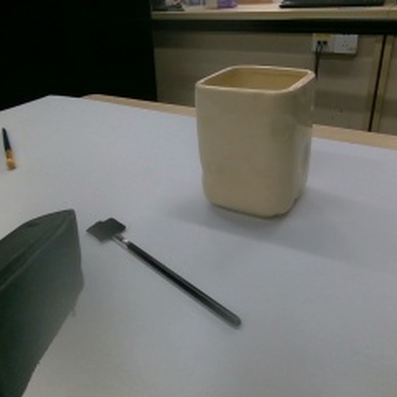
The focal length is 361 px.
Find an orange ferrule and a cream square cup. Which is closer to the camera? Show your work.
Orange ferrule: pixel (7, 149), depth ≈ 46.0 cm
Cream square cup: pixel (254, 139), depth ≈ 27.2 cm
Comparison: 27.2 < 46.0
Answer: cream square cup
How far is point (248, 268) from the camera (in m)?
0.26
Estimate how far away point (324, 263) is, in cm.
26.1
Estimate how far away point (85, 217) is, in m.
0.33
